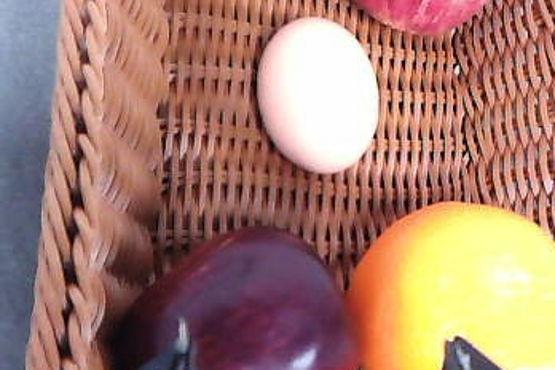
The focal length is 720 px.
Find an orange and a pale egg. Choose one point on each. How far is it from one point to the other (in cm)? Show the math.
Orange: at (471, 271), depth: about 21.9 cm
Pale egg: at (318, 99), depth: about 24.9 cm
Difference in the image plane: about 7.3 cm
Depth difference = 24.9 - 21.9 = 3.0 cm
Total distance = sqrt(difference in the image plane^2 + depth difference^2) = sqrt(7.3^2 + 3.0^2) = 7.9 cm
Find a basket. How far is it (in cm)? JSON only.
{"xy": [499, 112], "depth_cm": 30.1}
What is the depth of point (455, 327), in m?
0.213
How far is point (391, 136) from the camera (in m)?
0.299
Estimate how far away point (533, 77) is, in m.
0.294
